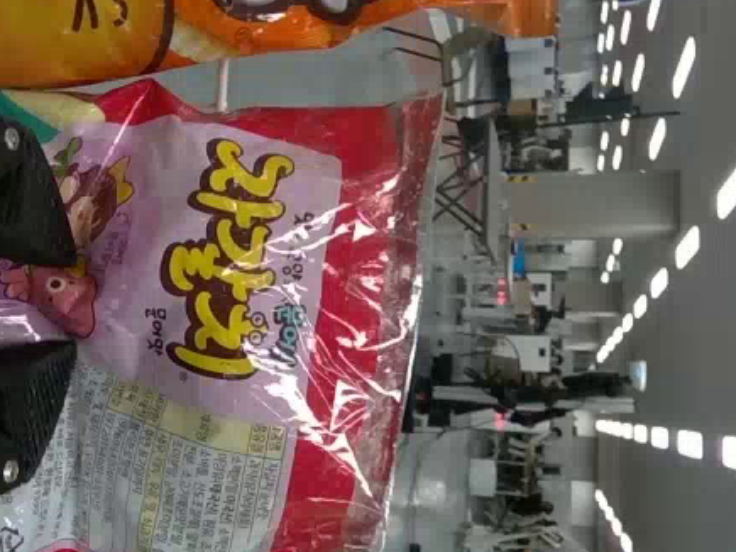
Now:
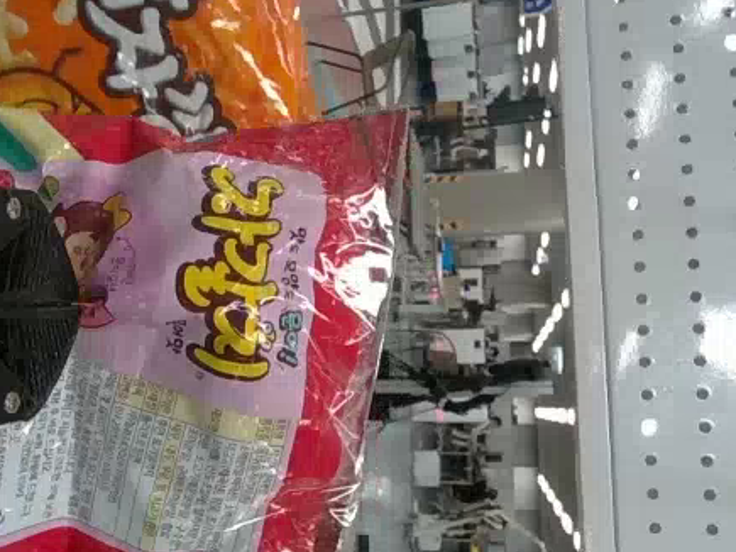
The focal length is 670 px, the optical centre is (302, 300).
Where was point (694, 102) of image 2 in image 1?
out of view
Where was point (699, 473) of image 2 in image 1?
out of view
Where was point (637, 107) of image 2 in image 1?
out of view
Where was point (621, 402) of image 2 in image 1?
out of view
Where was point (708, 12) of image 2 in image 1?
out of view
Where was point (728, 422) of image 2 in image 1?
out of view
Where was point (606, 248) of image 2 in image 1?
out of view
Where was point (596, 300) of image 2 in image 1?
out of view
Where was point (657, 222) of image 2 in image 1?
out of view
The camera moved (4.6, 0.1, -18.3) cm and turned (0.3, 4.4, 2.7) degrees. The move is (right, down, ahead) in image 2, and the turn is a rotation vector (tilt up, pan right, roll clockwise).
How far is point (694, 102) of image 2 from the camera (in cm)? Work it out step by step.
Same point in image 1: out of view, so can't triangulate
Depth ≈ 33.2 cm
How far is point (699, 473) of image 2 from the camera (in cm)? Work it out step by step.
Same point in image 1: out of view, so can't triangulate
Depth ≈ 30.8 cm
